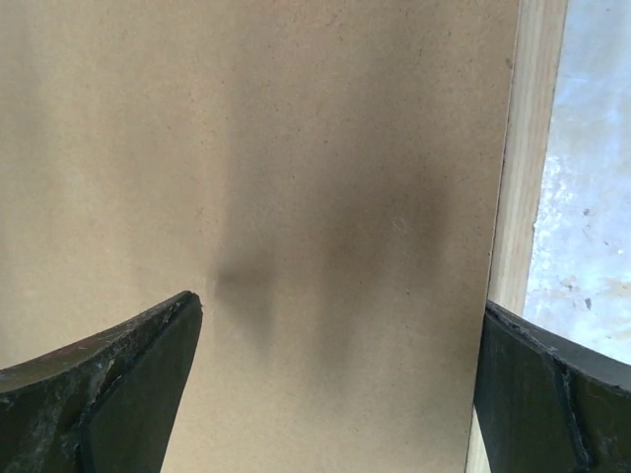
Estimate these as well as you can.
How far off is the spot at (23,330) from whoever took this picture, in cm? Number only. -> 23.4
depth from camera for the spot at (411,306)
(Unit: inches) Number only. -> 5.1
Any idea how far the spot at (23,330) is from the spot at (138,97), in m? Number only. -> 0.154
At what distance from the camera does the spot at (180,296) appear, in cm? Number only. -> 13.6
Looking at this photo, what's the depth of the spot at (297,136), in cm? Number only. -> 13.5
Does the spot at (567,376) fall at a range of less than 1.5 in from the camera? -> No
